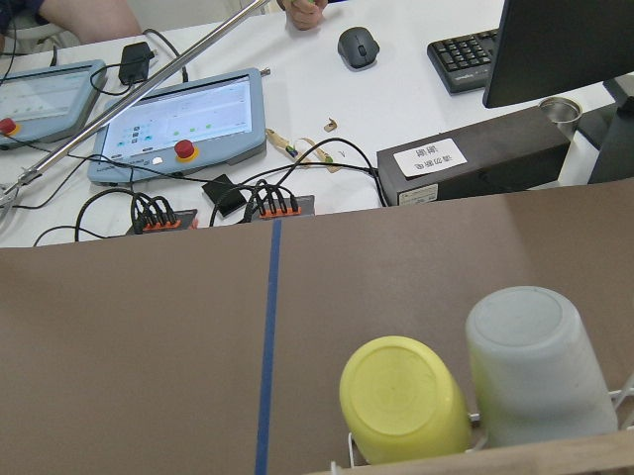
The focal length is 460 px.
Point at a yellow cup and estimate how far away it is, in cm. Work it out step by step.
Pixel: (401, 400)
Endpoints: (342, 407), (459, 388)
Span in the image = sqrt((459 - 342)**2 + (407 - 388)**2) = 119 px
Real span ~ 6.0 cm
Depth = focal length * real span / span in the image = 460 * 6.0 / 119 = 23.2 cm
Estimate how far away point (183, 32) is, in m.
1.04
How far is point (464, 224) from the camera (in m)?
0.47
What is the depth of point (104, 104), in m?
0.90
